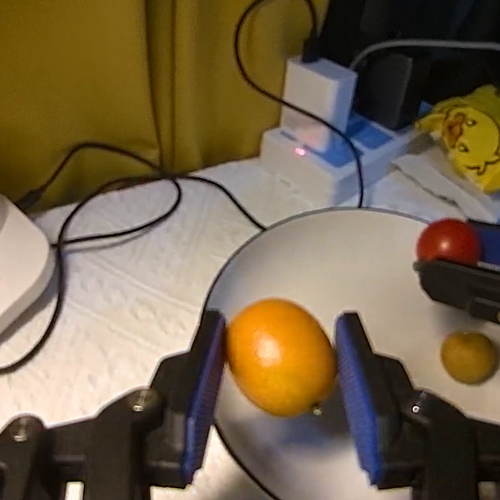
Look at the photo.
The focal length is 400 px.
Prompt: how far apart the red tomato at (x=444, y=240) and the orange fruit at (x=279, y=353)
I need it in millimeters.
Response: approximately 84 mm

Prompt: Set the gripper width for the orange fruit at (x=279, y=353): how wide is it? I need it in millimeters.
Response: approximately 30 mm

